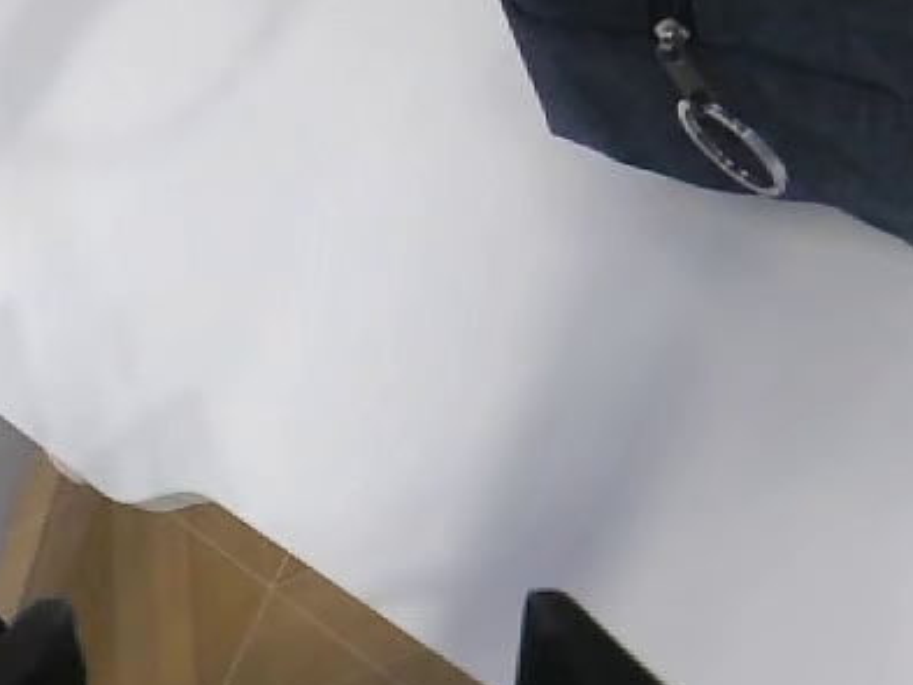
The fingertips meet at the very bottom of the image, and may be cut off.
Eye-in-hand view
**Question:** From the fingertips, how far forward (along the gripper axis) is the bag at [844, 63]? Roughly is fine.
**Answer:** 12 cm

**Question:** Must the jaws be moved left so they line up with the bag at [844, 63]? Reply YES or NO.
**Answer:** NO

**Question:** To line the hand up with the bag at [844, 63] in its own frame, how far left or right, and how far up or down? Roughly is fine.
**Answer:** right: 10 cm; up: 5 cm

